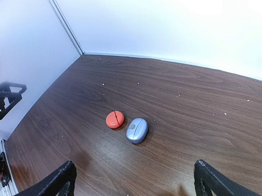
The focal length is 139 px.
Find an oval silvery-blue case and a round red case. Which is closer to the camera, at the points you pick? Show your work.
Oval silvery-blue case: pixel (137, 130), depth: about 31.0 cm
Round red case: pixel (115, 119), depth: about 35.8 cm
Comparison: 31.0 < 35.8
Closer to the camera: oval silvery-blue case
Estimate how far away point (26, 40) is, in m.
0.532
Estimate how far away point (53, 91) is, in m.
0.611
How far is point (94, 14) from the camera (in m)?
0.535
